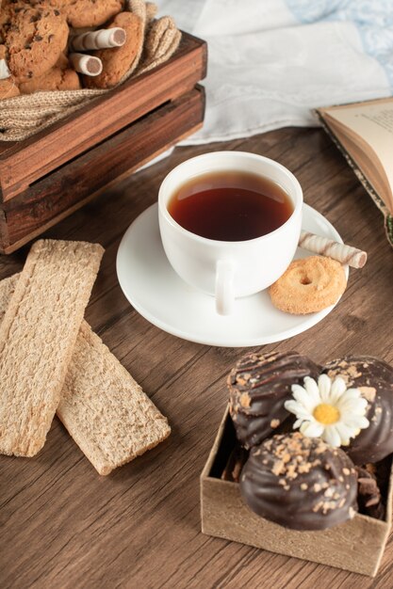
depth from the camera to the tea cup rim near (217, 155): 0.783 m
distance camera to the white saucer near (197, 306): 0.756 m
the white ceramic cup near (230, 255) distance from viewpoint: 0.721 m
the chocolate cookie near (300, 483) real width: 0.057 m
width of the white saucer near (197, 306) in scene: 0.134 m
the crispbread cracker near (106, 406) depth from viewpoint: 0.709 m
